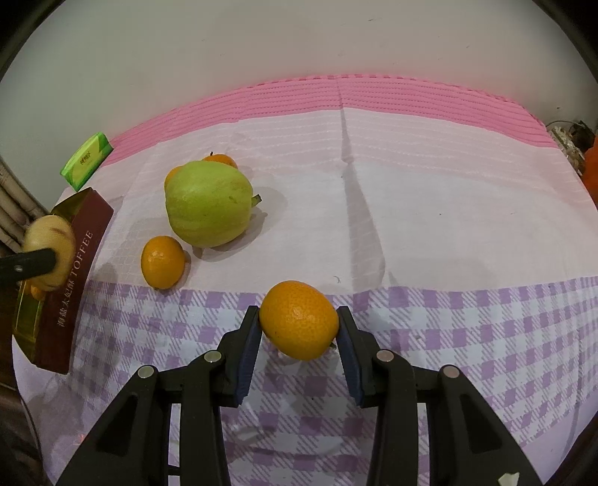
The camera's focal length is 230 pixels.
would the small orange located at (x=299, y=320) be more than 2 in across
No.

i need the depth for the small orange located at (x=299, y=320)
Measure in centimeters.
It's 9.4 cm away.

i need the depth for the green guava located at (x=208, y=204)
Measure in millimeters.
Depth: 131 mm.

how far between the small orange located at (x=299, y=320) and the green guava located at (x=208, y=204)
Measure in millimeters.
Estimated: 88 mm.

